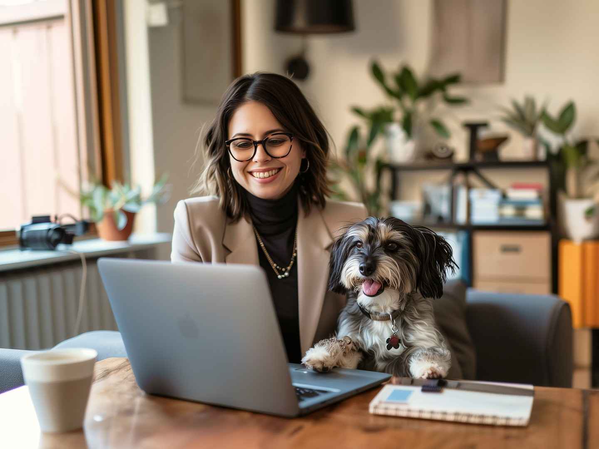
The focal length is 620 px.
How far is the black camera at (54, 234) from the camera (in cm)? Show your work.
Edge pixels: (18, 234), (88, 230)
True span ≈ 31.6 cm
Span in the image = √((88 − 18)² + (234 − 230)²) = 70 px
Distance from the camera = focal length × true span / span in the image = 620 × 31.6 / 70 = 279.9 cm
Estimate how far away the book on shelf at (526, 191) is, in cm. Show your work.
Edge pixels: (505, 190), (543, 191)
True span ≈ 25.6 cm
Span in the image = √((543 − 505)² + (191 − 190)²) = 38 px
Distance from the camera = focal length × true span / span in the image = 620 × 25.6 / 38 = 417.7 cm
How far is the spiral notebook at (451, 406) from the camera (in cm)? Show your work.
Edge pixels: (373, 396), (532, 409)
True span ≈ 24.8 cm
Span in the image = √((532 − 373)² + (409 − 396)²) = 160 px
Distance from the camera = focal length × true span / span in the image = 620 × 24.8 / 160 = 96.1 cm
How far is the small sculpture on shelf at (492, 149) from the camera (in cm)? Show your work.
Edge pixels: (477, 140), (507, 140)
True span ≈ 21.3 cm
Span in the image = 507 − 477 = 30 px
Distance from the camera = focal length × true span / span in the image = 620 × 21.3 / 30 = 440.2 cm
